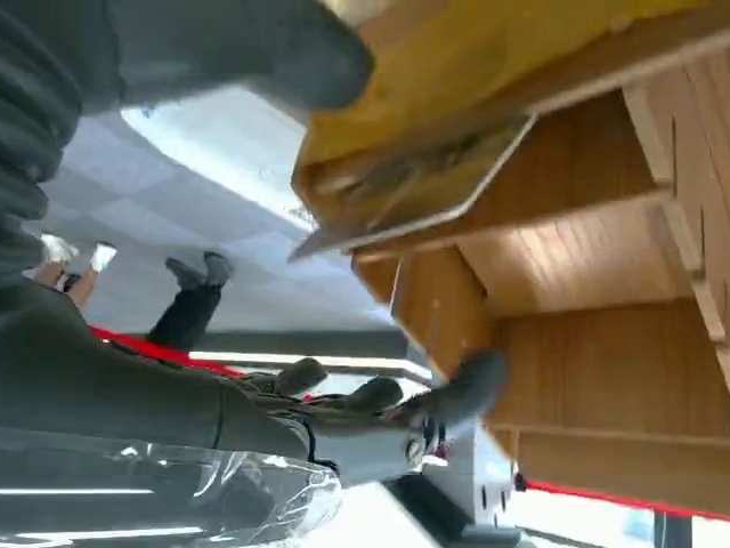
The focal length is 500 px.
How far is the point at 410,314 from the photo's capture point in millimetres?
194

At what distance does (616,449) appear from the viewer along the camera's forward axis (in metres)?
0.201

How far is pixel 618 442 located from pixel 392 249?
130 mm

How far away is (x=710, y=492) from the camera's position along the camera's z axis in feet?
0.570

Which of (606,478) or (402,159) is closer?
(402,159)

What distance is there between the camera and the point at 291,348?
3.833m

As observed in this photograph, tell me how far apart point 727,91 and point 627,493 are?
0.150 m

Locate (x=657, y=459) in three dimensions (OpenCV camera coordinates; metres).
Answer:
(0.115, 0.073, 0.189)

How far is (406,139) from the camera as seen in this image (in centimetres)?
14.1

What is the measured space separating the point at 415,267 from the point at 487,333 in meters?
0.057

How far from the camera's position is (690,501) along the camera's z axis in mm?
177

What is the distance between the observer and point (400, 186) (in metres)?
0.127

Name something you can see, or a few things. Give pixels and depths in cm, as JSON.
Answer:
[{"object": "card", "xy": [411, 184], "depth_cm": 12.3}]

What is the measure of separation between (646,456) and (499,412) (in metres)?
0.059

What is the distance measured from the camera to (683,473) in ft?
0.595

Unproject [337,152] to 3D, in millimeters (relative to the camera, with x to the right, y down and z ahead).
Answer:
(-9, -39, 158)

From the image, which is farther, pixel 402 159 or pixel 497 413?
pixel 497 413
